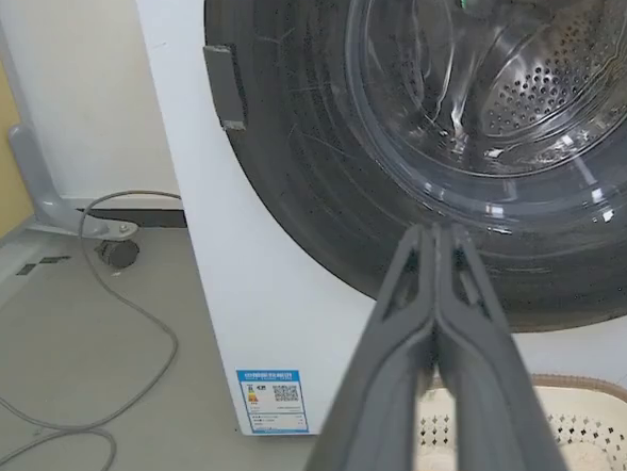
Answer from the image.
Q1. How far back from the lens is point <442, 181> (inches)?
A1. roughly 19.4 inches

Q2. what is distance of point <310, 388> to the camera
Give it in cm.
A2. roughly 62.7 centimeters

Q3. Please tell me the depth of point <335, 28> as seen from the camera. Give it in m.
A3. roughly 0.412 meters

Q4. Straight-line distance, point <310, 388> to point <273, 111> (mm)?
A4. roughly 343 millimeters

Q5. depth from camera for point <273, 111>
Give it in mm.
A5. roughly 419 millimeters

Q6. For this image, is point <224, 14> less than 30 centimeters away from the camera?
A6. no

